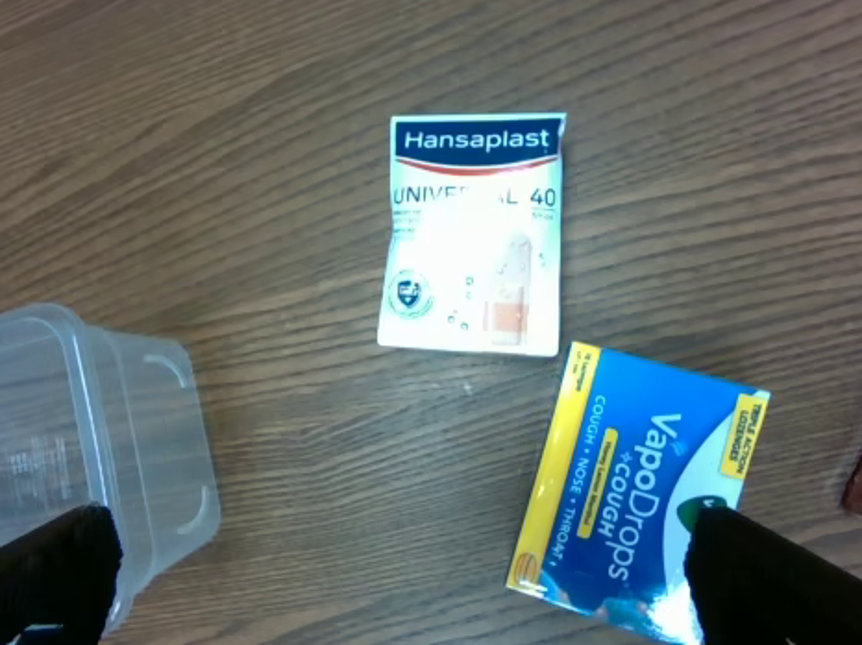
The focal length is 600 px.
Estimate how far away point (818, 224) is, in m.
0.266
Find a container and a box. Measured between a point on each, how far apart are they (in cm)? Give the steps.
Container: at (19, 418), depth: about 35.2 cm
Box: at (655, 425), depth: about 24.8 cm
Difference in the image plane: about 33.0 cm
Depth difference = 35.2 - 24.8 = 10.4 cm
Straight-line distance = sqrt(difference in the image plane^2 + depth difference^2) = sqrt(33.0^2 + 10.4^2) = 34.6 cm
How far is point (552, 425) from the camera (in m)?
0.260
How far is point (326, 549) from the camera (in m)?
0.306
